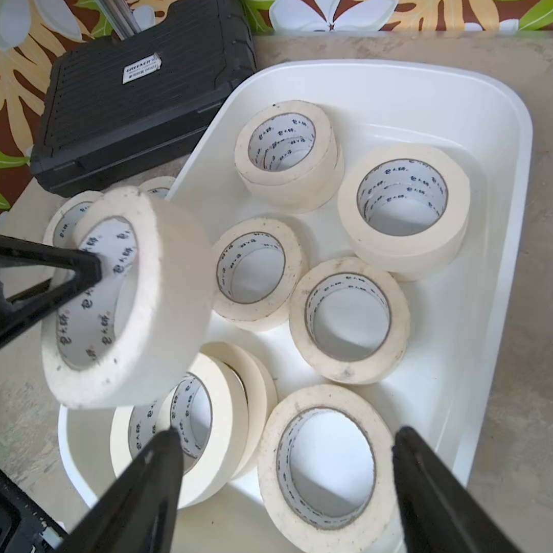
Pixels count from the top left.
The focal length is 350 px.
<question>Reading the photo row by row from the top, which of the art tape roll at column 405, row 173 or the cream masking-tape roll at column 347, row 273 would you reach first?
(1) the art tape roll
(2) the cream masking-tape roll</question>
<answer>1</answer>
<question>In a horizontally flipped print of this photo, which half, left or right, should you tell a friend to check for the art tape roll at column 405, row 173?
(1) left
(2) right</question>
<answer>1</answer>
